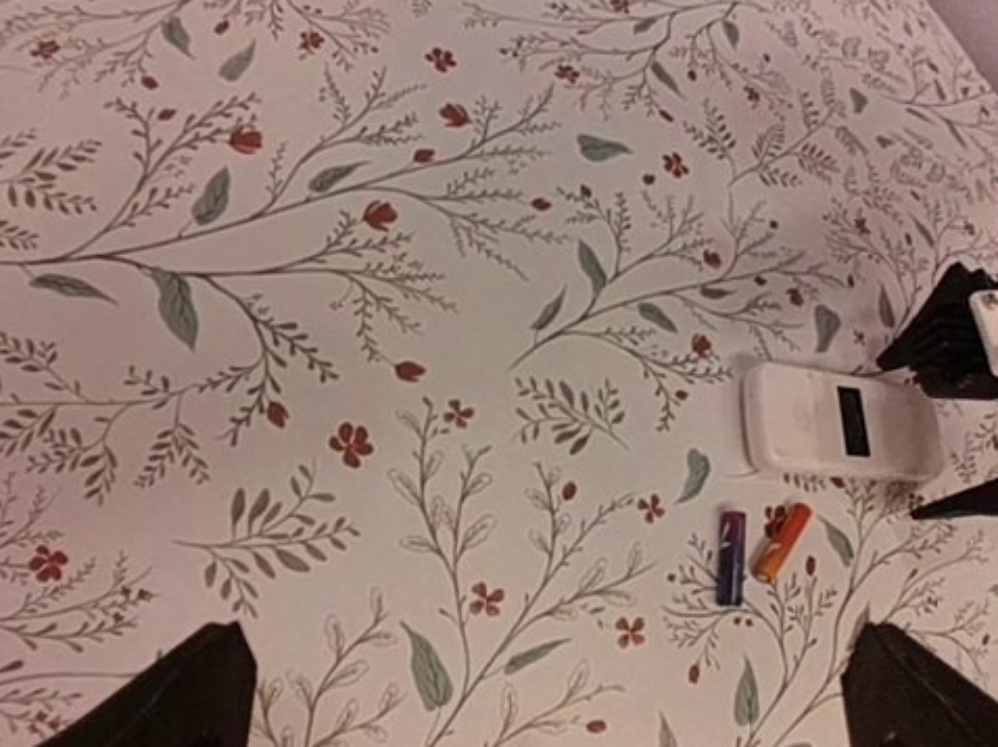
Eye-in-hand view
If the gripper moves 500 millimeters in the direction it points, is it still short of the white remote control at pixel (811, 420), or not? no
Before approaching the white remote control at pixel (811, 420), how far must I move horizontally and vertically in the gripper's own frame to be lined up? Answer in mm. 127 to the right, then 99 down
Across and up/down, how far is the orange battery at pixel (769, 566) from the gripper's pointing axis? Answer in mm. 100 to the right, then 143 down
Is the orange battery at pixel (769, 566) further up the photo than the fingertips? yes
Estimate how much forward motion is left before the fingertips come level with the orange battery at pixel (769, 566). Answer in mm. 161
